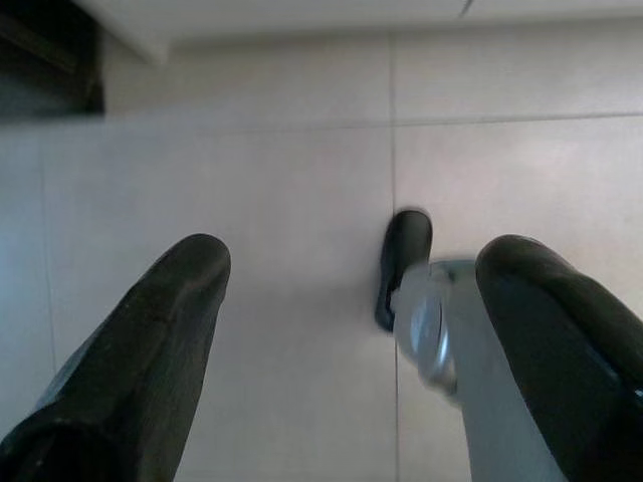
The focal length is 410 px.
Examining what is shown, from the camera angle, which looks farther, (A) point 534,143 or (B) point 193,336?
(A) point 534,143

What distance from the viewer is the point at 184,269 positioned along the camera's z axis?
8.2 cm

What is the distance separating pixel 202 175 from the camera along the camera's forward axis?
23.78 inches

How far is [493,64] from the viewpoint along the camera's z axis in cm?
59.7

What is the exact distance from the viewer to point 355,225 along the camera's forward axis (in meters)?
0.61

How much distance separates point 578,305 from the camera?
69 mm

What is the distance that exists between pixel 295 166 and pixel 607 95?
478 millimetres

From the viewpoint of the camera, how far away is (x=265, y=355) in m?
0.61

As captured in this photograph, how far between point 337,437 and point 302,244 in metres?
0.30

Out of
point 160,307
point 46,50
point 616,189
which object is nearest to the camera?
point 160,307

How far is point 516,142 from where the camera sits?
1.996 feet

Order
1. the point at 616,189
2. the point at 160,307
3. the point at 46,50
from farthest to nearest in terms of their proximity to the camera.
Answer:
the point at 616,189 → the point at 46,50 → the point at 160,307

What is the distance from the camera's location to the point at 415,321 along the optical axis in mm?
328

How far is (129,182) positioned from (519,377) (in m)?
0.64

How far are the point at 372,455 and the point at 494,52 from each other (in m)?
0.64

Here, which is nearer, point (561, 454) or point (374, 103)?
point (561, 454)

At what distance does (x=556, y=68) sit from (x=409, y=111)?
22.8 cm

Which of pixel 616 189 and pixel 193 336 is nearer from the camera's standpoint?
pixel 193 336

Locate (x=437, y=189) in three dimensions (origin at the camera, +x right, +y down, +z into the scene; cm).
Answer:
(16.8, -7.6, 61.0)

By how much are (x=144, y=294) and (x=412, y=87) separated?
0.59 m

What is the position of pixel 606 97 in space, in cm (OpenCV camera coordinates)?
(42.2, -21.3, 61.1)

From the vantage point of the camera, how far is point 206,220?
610mm

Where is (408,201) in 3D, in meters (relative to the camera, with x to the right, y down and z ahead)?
(0.124, -0.058, 0.611)
